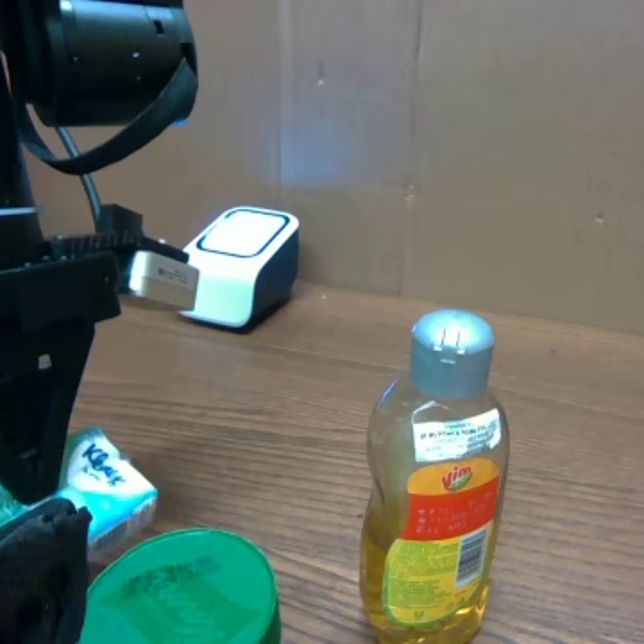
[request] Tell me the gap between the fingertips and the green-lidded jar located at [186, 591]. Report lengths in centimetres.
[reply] About 14.1 centimeters
